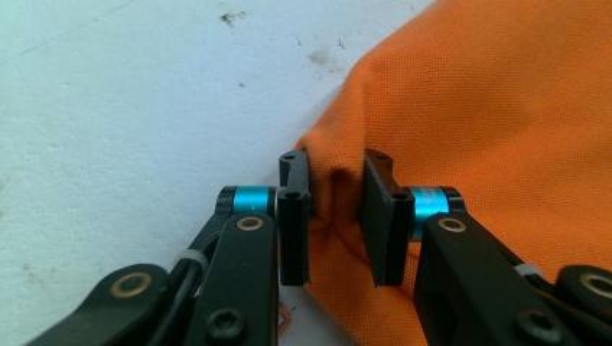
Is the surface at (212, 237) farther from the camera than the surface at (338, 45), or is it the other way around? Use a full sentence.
When the surface at (212, 237) and the surface at (338, 45) are compared by camera distance, the farther is the surface at (338, 45).
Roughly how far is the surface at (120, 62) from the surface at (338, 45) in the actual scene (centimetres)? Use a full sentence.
As the crow flies, the surface at (120, 62) to the surface at (338, 45) is 10.1 cm.
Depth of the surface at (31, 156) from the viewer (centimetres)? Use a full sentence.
The z-distance from the camera to the surface at (31, 156) is 11.3 cm.
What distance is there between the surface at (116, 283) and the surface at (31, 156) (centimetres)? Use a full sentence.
A straight line from the surface at (116, 283) to the surface at (31, 156) would be 8.9 cm long.
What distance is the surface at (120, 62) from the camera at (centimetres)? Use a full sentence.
Looking through the camera, the surface at (120, 62) is about 13.6 cm away.
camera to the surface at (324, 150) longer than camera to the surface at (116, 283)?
Yes.
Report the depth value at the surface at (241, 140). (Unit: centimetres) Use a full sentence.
The surface at (241, 140) lies at roughly 12.5 cm from the camera.
